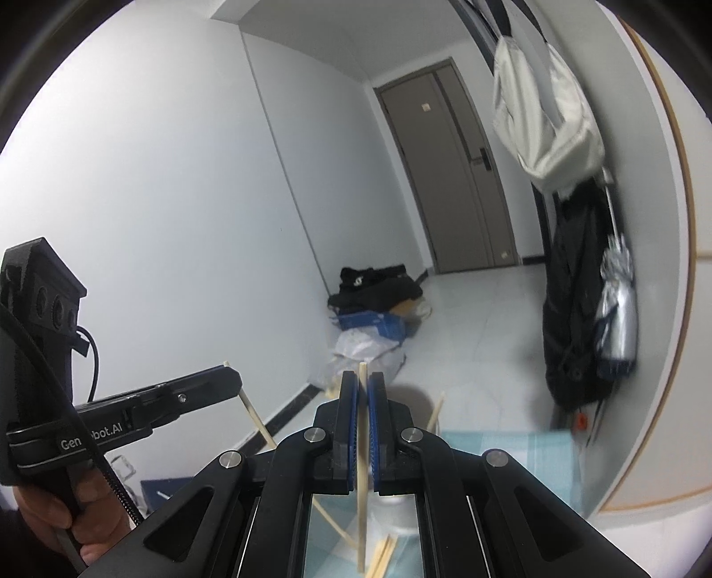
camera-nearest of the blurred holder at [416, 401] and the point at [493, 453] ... point at [493, 453]
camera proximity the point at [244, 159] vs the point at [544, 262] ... point at [244, 159]
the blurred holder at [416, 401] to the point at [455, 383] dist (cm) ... 95.3
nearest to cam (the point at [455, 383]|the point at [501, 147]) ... point at [455, 383]
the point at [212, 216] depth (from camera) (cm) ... 100.7
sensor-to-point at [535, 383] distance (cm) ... 92.9
